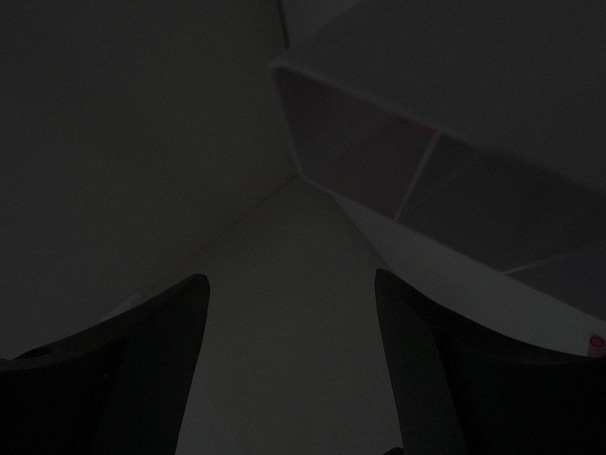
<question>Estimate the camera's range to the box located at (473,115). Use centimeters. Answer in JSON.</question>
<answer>{"result_cm": 9.4}</answer>
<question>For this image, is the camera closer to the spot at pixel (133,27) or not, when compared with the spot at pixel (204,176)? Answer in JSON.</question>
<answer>{"result": true}</answer>
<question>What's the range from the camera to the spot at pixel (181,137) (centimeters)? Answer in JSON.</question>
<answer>{"result_cm": 53.7}</answer>
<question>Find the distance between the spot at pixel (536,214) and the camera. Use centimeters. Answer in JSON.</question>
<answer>{"result_cm": 17.4}</answer>
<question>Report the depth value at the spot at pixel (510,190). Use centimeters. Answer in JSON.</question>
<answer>{"result_cm": 17.9}</answer>
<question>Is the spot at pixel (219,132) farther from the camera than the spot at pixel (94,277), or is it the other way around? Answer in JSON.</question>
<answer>{"result": "spot at pixel (94,277)"}</answer>
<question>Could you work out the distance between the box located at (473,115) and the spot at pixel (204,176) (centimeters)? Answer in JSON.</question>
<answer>{"result_cm": 62.5}</answer>
